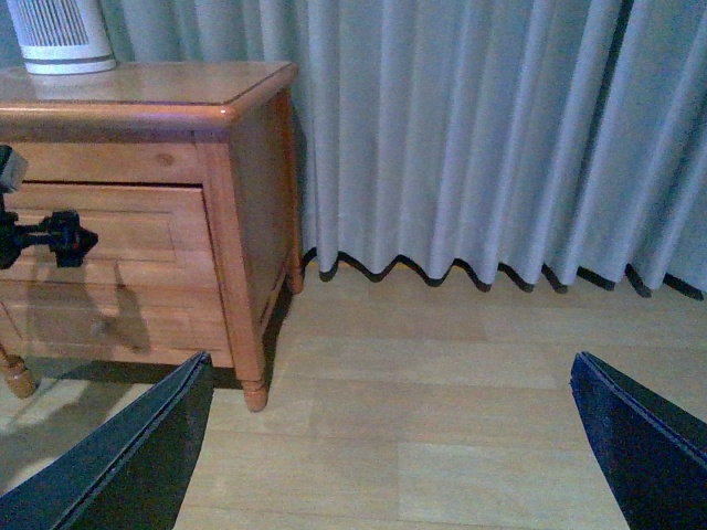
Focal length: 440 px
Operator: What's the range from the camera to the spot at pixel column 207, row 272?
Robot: 60.2 centimeters
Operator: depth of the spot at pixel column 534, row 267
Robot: 103.6 centimeters
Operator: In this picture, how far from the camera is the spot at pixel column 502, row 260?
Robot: 109.5 centimeters
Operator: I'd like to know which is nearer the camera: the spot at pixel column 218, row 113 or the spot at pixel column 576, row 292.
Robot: the spot at pixel column 218, row 113
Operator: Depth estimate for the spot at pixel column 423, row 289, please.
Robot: 108.4 centimeters
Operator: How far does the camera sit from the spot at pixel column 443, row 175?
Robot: 95.5 centimeters
